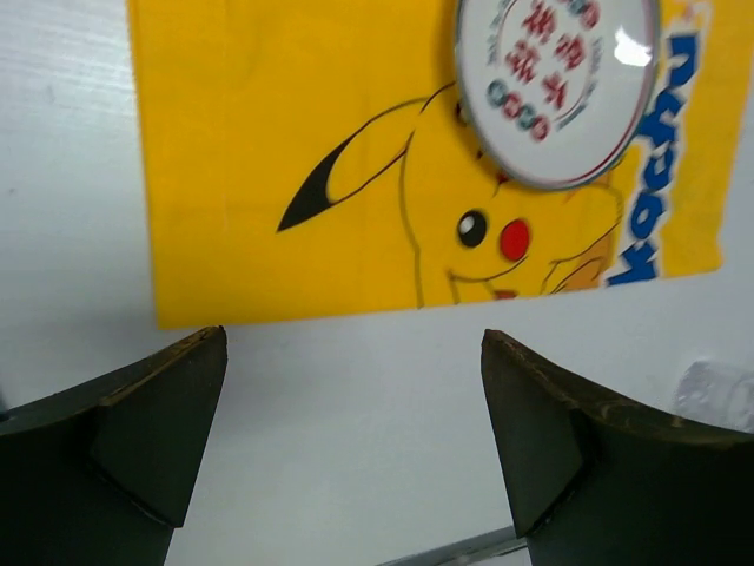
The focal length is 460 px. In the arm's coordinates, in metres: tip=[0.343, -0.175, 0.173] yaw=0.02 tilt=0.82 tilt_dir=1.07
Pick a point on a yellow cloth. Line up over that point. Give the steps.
Yellow cloth: pixel (304, 201)
Where the gripper would land: (243, 269)
Error right in the image ≈ 0.040 m
Error up in the image ≈ 0.042 m
Image right, in the arm's axes = (cos(yaw), sin(yaw)) = (cos(0.02), sin(0.02)) = (1.000, 0.020)
Image up, in the arm's axes = (-sin(yaw), cos(yaw)) = (-0.020, 1.000)
Move = error right · image right + error up · image up = 0.040 · (1.000, 0.020) + 0.042 · (-0.020, 1.000) = (0.039, 0.043) m
Target = tip + move = (0.343, -0.175) + (0.039, 0.043) = (0.382, -0.132) m
Length of the move = √(0.039² + 0.043²) = 0.058 m
Lined up to begin with (within 0.02 m)? 0.058 ≥ 0.02, so no
